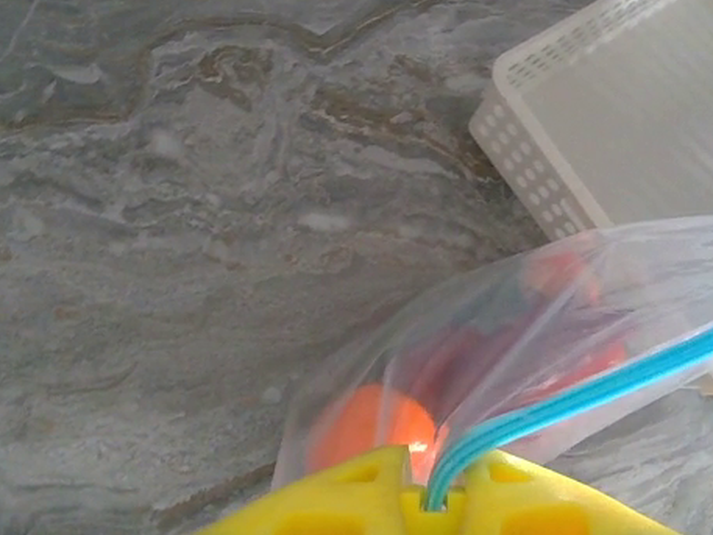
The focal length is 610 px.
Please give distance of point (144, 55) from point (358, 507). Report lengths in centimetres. 40.1 centimeters
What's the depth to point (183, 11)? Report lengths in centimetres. 42.3 centimeters
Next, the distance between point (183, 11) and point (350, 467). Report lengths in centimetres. 41.1 centimeters
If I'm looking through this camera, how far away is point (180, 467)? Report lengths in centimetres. 35.6 centimeters
